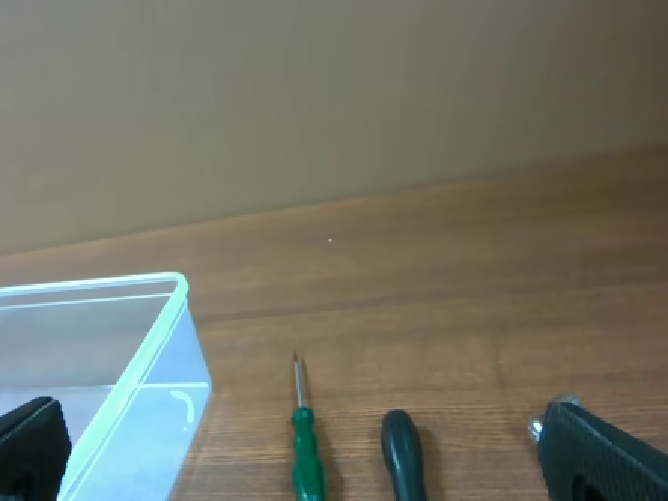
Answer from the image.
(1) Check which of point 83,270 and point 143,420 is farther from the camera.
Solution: Point 83,270.
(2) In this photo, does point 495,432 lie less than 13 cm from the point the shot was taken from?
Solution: No.
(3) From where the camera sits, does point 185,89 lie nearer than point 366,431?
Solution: No.
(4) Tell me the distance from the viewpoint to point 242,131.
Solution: 59.7 cm.
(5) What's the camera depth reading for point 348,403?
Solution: 33.8 cm.
